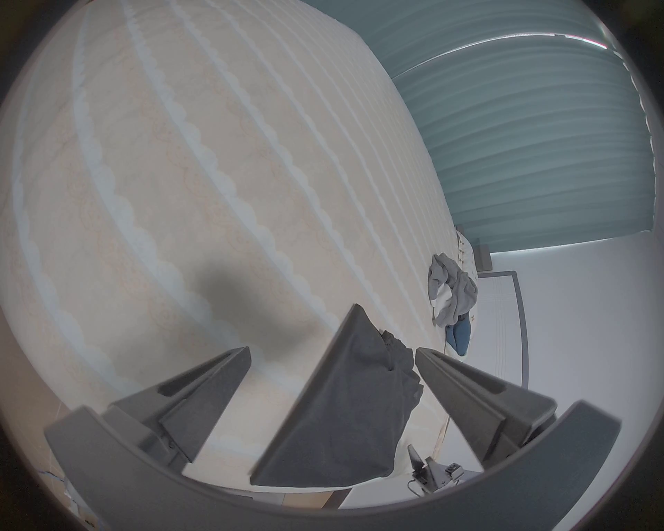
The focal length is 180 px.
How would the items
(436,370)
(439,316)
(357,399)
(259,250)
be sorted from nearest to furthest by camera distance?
(436,370) < (259,250) < (357,399) < (439,316)

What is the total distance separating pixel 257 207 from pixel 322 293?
10.6cm

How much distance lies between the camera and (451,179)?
47.29 inches

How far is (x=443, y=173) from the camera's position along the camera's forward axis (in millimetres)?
1204

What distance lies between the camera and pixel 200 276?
0.361 ft

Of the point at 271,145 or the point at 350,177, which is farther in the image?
the point at 350,177

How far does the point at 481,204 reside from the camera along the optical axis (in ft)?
3.910

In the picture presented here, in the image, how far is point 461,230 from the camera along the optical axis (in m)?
1.394

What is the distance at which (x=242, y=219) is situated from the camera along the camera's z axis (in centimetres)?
13.6

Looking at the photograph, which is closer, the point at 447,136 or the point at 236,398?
the point at 236,398

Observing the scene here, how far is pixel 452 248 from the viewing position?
35.61 inches

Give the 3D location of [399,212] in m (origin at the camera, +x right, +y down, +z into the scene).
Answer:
(0.148, -0.114, 0.365)

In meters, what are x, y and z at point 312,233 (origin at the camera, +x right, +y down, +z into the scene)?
(-0.020, -0.034, 0.188)

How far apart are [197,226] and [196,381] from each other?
0.104 m

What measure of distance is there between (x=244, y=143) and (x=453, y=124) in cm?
151.7

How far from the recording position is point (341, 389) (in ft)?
0.582

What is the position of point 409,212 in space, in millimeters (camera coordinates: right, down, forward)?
(192, -132, 411)

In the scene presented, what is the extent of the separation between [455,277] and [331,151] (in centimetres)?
53.7

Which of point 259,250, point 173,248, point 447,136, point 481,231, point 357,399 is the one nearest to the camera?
point 173,248

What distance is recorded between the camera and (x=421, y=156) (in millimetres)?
699

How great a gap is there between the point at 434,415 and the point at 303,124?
958 mm

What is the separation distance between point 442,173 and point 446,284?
1179 millimetres

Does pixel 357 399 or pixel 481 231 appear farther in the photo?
pixel 481 231
